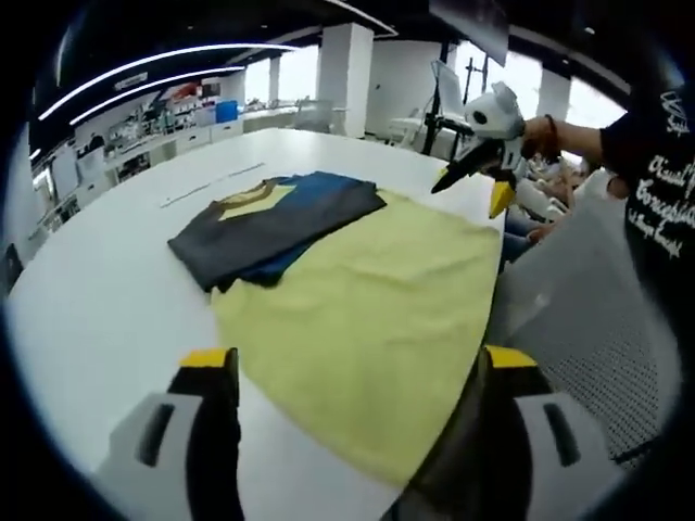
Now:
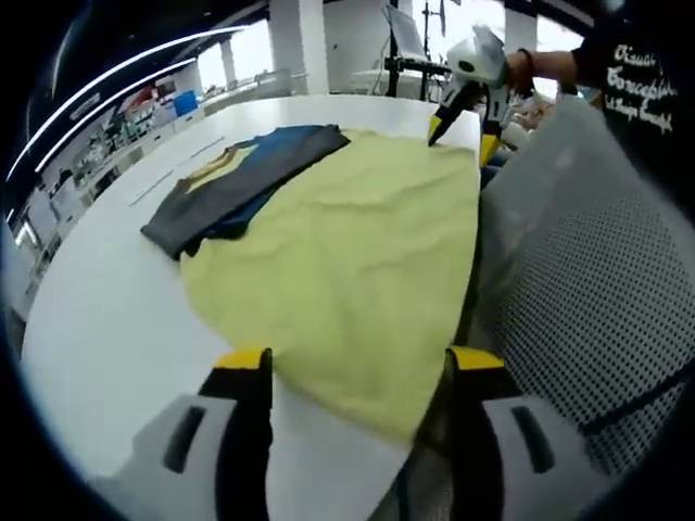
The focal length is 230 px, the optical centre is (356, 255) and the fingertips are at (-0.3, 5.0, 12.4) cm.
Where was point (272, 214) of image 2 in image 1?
[307, 268]
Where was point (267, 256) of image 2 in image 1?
[300, 313]
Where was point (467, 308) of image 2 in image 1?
[467, 386]
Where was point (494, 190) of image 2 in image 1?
[511, 274]
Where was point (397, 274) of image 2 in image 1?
[415, 351]
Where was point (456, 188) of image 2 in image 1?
[477, 274]
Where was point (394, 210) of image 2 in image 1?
[419, 288]
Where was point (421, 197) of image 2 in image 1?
[445, 279]
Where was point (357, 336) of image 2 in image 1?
[372, 401]
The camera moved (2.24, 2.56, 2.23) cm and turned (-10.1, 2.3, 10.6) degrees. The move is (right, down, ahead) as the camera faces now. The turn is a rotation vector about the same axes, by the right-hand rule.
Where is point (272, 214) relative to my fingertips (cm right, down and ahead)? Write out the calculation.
Match in image 1: (307, 268)
Lens distortion: too large to triangulate
Estimated depth ~ 21.8 cm
Right of the camera ~ -8.6 cm
Down from the camera ~ -4.2 cm
Offset = (right, down, depth) - fingertips = (-8.6, -4.2, 21.8) - (-0.3, 5.0, 12.4) = (-8.3, -9.2, 9.4) cm
Would the fingertips close on that exact spot? no
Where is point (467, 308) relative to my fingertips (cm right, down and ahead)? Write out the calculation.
Match in image 1: (467, 386)
Lens distortion: too large to triangulate
Estimated depth ~ 15.0 cm
Right of the camera ~ 8.1 cm
Down from the camera ~ 3.9 cm
Offset = (right, down, depth) - fingertips = (8.1, 3.9, 15.0) - (-0.3, 5.0, 12.4) = (8.4, -1.1, 2.6) cm
Would the fingertips close on that exact spot? no
